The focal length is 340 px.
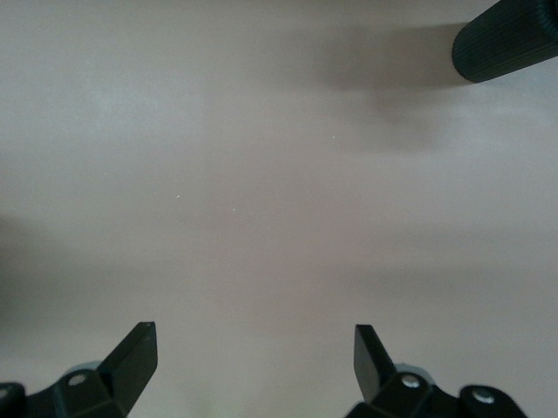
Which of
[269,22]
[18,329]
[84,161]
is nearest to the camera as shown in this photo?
[269,22]

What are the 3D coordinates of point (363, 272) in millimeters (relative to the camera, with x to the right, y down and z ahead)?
(146, 110, 600)

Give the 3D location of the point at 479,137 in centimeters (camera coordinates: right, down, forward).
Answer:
(33.2, -12.3, 56.1)

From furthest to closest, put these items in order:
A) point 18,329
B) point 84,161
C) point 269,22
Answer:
point 18,329, point 84,161, point 269,22

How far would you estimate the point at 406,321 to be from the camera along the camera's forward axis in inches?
24.15

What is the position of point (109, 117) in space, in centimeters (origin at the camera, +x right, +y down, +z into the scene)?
(-28.9, -15.5, 56.3)

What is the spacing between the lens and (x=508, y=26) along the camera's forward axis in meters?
0.390

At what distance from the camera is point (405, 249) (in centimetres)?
59.3

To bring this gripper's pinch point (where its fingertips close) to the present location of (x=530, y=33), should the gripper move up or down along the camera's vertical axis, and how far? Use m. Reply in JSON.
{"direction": "up", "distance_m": 0.252}

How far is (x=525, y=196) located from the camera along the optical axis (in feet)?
1.888

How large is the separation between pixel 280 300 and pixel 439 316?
293 millimetres

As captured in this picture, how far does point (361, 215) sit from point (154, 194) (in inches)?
14.15

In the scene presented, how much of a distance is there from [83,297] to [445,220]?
26.20 inches

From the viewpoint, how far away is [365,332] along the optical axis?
14.2cm

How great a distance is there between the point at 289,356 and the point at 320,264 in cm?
18.8

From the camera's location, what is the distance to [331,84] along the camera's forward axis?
55.1 centimetres

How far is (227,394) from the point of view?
2.104 ft

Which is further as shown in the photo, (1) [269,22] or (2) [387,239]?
(2) [387,239]

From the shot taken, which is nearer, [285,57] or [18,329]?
[285,57]

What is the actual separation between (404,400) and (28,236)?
2.292 feet

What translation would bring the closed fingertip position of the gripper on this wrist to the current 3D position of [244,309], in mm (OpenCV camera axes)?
(-56, 121, 450)

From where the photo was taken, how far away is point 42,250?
1.970ft

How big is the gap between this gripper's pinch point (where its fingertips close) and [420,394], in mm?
83

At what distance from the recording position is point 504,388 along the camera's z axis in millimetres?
629

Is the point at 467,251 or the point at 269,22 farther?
the point at 467,251

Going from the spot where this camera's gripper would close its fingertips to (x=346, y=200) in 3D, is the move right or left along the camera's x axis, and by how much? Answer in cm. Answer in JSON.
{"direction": "right", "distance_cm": 12.3}

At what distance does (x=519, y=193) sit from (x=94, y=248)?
2.460ft
